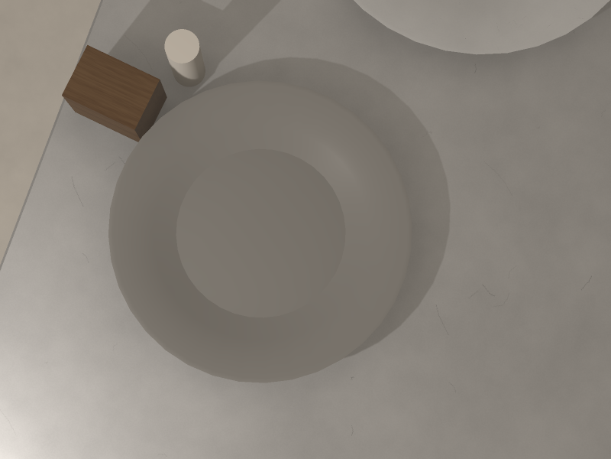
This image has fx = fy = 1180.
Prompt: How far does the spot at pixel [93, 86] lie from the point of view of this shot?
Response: About 78.7 centimetres

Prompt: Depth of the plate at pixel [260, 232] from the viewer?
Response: About 83.1 centimetres

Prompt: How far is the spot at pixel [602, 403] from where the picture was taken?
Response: About 82.9 centimetres

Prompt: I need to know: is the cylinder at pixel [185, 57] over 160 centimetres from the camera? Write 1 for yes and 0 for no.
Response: 0

